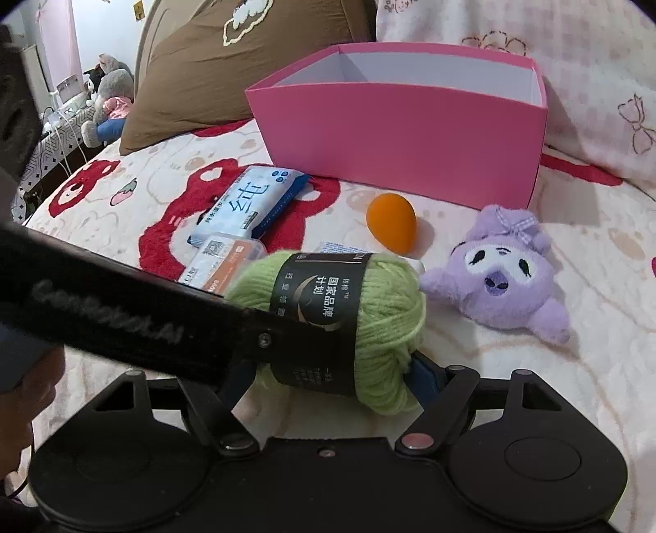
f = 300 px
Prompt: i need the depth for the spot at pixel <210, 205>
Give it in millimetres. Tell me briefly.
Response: 333 millimeters, roughly.

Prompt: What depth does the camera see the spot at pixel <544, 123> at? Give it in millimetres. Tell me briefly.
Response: Roughly 148 millimeters from the viewpoint.

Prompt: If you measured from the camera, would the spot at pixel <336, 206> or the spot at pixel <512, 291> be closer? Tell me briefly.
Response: The spot at pixel <512, 291>.

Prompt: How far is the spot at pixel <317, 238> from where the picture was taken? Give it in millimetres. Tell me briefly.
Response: Maybe 266 millimeters.

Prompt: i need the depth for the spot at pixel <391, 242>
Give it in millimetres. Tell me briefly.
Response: The camera is 228 millimeters from the spot at pixel <391, 242>.

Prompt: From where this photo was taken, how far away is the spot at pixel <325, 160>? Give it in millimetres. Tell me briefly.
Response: I'd estimate 299 millimeters.

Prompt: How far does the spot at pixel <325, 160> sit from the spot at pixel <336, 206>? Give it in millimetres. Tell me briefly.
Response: It's about 55 millimeters.

